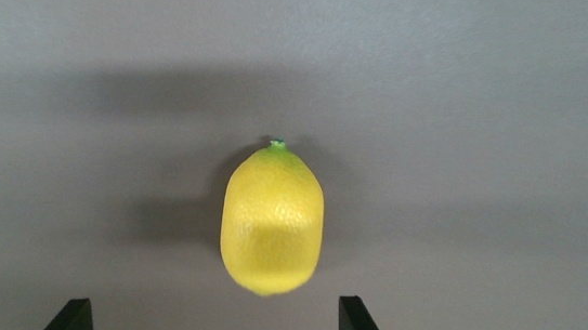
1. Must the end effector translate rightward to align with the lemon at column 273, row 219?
Yes
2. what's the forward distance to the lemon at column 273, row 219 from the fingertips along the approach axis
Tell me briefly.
About 71mm along the axis.
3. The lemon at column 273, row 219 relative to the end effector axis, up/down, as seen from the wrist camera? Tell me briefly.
Just 14mm up.
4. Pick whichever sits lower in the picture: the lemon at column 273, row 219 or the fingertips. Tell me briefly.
In the picture, the fingertips appear lower than the lemon at column 273, row 219.
